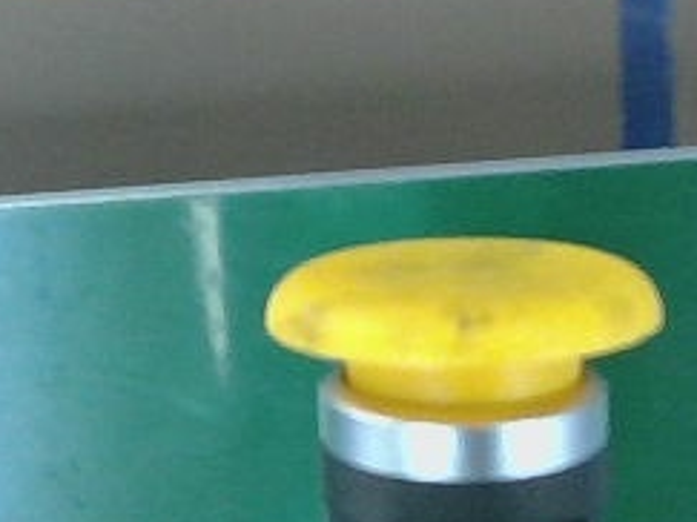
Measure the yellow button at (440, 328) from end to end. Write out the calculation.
Actual size ≈ 4.2 cm
Edge pixels: (268, 328), (658, 328)
Size in the image = 658 - 268 = 390 px
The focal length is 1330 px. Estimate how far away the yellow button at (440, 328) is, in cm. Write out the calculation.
Depth = focal length * actual size / size in the image = 1330 * 4.2 / 390 = 14.3 cm
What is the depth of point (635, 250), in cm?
19.1
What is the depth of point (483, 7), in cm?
25.8
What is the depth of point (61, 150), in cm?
26.6
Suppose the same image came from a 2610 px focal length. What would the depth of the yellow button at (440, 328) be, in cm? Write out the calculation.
Depth = focal length * actual size / size in the image = 2610 * 4.2 / 390 = 28.1 cm
